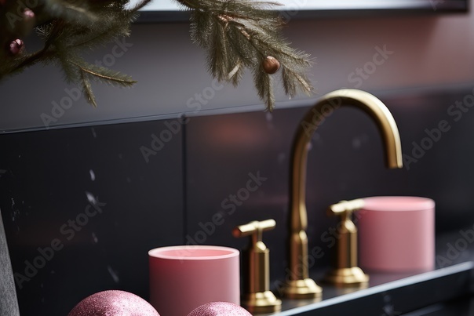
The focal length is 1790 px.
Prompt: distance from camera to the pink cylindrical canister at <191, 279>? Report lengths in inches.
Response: Approx. 71.2 inches.

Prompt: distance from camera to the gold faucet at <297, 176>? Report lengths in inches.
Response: Approx. 77.5 inches.

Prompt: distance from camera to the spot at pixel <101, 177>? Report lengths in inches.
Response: Approx. 71.9 inches.

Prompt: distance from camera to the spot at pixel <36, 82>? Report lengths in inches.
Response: Approx. 70.3 inches.

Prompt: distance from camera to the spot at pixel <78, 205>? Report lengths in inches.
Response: Approx. 71.1 inches.

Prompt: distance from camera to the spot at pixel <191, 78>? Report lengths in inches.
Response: Approx. 77.4 inches.

